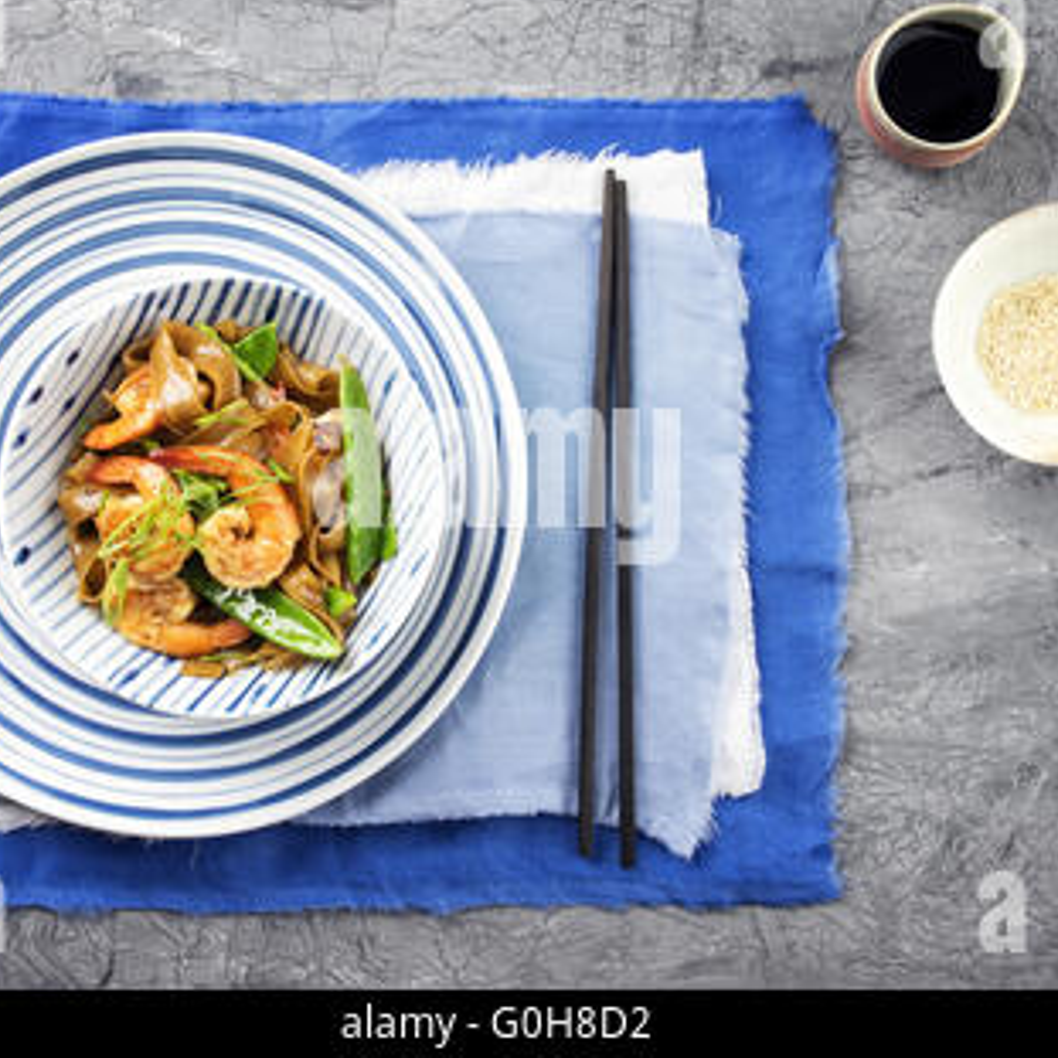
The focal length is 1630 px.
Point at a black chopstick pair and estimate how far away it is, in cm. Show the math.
Pixel: (603, 518)
Edges: (610, 171), (624, 865)
Size in pixels = sqrt((624 - 610)**2 + (865 - 171)**2) = 694 px
Physical size ~ 24.6 cm
Distance = focal length * physical size / size in pixels = 1630 * 24.6 / 694 = 57.8 cm
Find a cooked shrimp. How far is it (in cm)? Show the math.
Pixel: (243, 522)
Edges: (202, 447), (273, 580)
Size in pixels = sqrt((273 - 202)**2 + (580 - 447)**2) = 151 px
Physical size ~ 4.7 cm
Distance = focal length * physical size / size in pixels = 1630 * 4.7 / 151 = 50.7 cm
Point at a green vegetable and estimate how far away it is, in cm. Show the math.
Pixel: (362, 474)
Edges: (352, 365), (362, 580)
Size in pixels = sqrt((362 - 352)**2 + (580 - 365)**2) = 215 px
Physical size ~ 6.8 cm
Distance = focal length * physical size / size in pixels = 1630 * 6.8 / 215 = 51.6 cm
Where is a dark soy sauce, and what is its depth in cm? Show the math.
Pixel: (937, 83)
Edges: (899, 32), (974, 134)
Size in pixels = sqrt((974 - 899)**2 + (134 - 32)**2) = 127 px
Physical size ~ 4.6 cm
Distance = focal length * physical size / size in pixels = 1630 * 4.6 / 127 = 59.0 cm
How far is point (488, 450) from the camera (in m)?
0.536
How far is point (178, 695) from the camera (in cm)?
50.2
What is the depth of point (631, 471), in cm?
57.6
